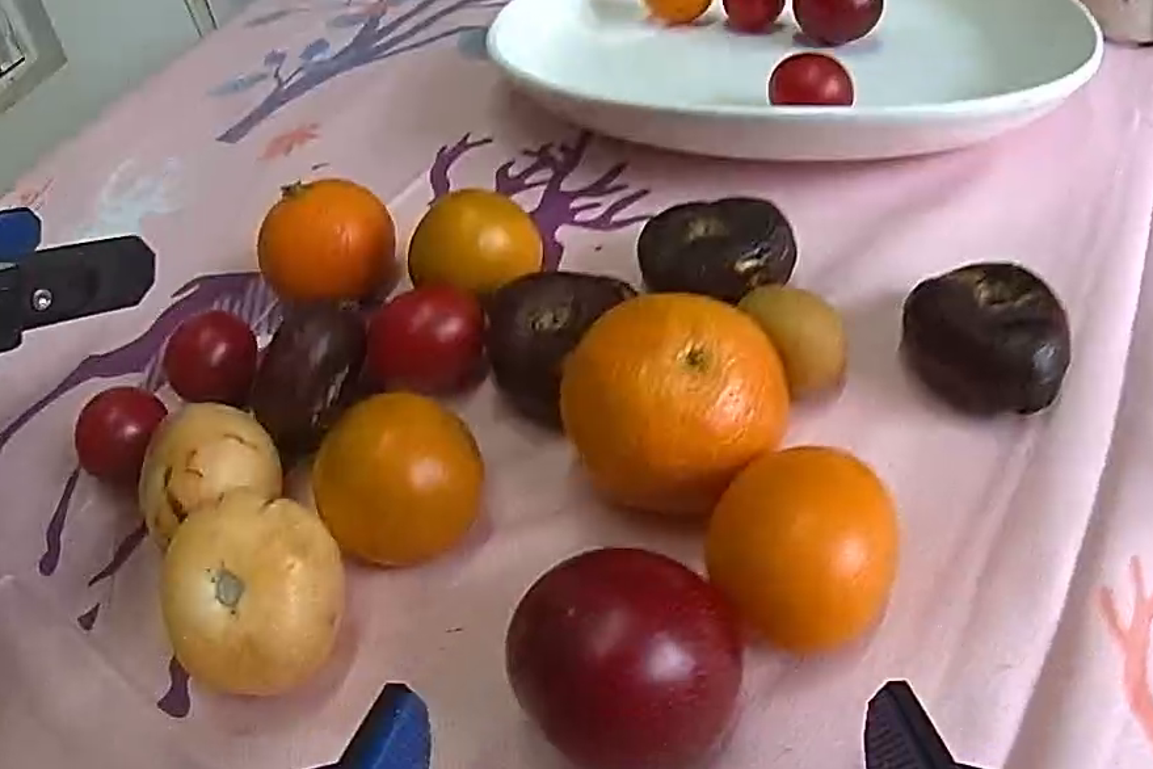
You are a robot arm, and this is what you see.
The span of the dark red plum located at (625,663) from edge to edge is 4.1 cm.
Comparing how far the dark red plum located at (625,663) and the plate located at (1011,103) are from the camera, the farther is the plate.
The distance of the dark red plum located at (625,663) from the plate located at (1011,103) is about 20.5 cm.
